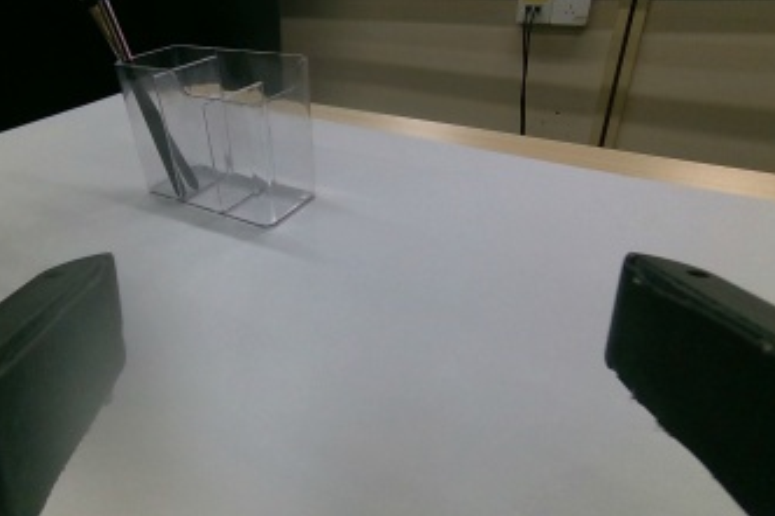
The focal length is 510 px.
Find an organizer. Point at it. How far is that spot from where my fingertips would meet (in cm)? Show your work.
Where the fingertips would meet: pixel (359, 267), depth ~ 11.2 cm
Organizer: pixel (218, 101), depth ~ 30.6 cm
Ahead = object depth - fingertip depth = 30.6 - 11.2 = 19.4 cm
Right of the fingertips ~ -7.0 cm
Down from the fingertips ~ -8.9 cm
Straight-line distance = sqrt(ahead**2 + right**2 + down**2) = sqrt(19.4**2 + (-7.0)**2 + (-8.9)**2) = 22.5 cm
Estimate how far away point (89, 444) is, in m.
0.203
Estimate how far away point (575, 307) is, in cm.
25.3
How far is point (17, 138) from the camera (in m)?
0.534
